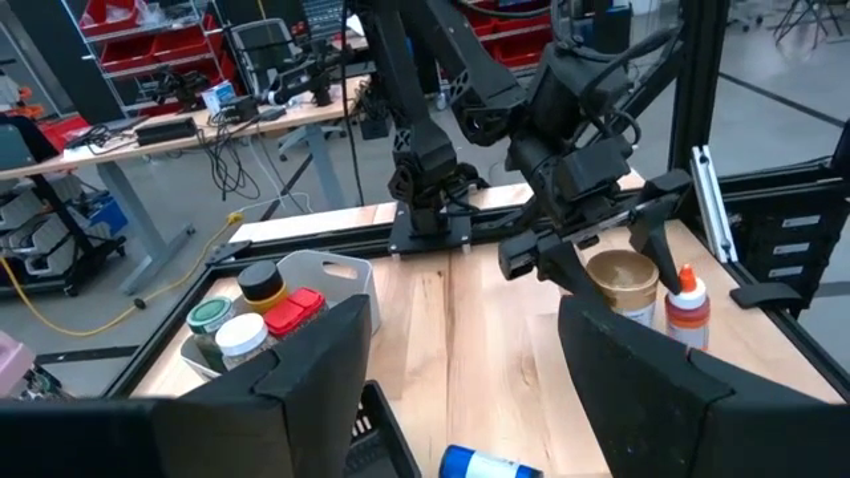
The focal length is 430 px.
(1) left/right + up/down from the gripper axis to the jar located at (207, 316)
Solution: The alignment correction needed for the jar located at (207, 316) in the gripper frame is 9.2 inches to the left and 6.3 inches down.
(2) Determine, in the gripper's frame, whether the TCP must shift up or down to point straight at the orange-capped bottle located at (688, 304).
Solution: To aim directly at the orange-capped bottle located at (688, 304), the end effector must shift, in its own frame, down.
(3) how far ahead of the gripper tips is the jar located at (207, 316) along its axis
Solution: That'd be 11.1 inches.
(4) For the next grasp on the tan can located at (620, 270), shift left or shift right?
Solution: Confirmed: right.
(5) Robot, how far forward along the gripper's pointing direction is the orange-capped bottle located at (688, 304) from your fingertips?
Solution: 9.2 inches or so.
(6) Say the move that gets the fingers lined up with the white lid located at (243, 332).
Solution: 7.1 inches to the left and 6.2 inches down, then it's aligned.
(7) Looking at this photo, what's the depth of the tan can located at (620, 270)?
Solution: Estimated at 15.0 inches.
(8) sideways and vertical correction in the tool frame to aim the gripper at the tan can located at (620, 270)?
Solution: To center the tan can located at (620, 270) on the tool axis, the gripper moves 6.3 inches to the right and 3.8 inches down.
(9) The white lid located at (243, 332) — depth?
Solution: Its depth is about 15.5 inches.
